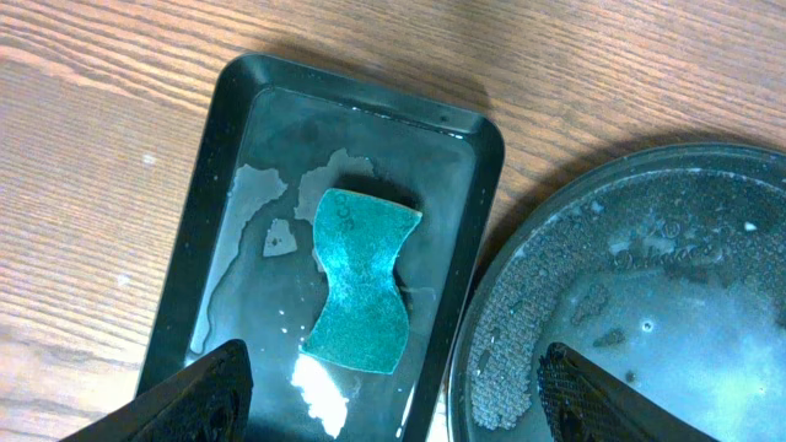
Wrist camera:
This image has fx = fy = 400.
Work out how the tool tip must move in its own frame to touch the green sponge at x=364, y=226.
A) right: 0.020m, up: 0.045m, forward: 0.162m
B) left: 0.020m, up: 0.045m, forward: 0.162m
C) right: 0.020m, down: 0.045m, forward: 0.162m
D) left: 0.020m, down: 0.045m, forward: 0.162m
D)
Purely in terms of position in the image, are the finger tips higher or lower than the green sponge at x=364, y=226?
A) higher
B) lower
B)
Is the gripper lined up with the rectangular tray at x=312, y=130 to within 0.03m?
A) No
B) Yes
A)
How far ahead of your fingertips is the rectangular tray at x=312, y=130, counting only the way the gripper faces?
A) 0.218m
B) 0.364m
A)
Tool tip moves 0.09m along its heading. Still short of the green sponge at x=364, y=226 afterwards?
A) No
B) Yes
B)
